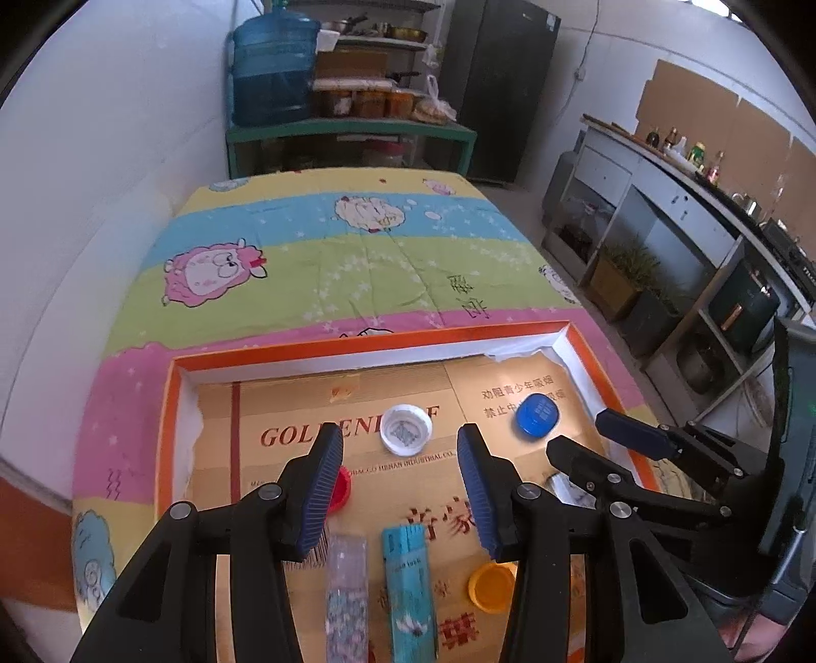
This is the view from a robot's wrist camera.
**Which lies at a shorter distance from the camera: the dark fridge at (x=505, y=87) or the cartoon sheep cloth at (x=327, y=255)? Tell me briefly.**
It looks like the cartoon sheep cloth is nearer.

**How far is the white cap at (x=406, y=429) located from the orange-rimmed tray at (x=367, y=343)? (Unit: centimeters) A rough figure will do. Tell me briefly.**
roughly 6cm

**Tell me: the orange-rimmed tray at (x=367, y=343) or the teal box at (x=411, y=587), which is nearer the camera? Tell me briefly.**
The teal box sits closer.

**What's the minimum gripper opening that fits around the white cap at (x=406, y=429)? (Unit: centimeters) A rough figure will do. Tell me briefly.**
I'd say 3cm.

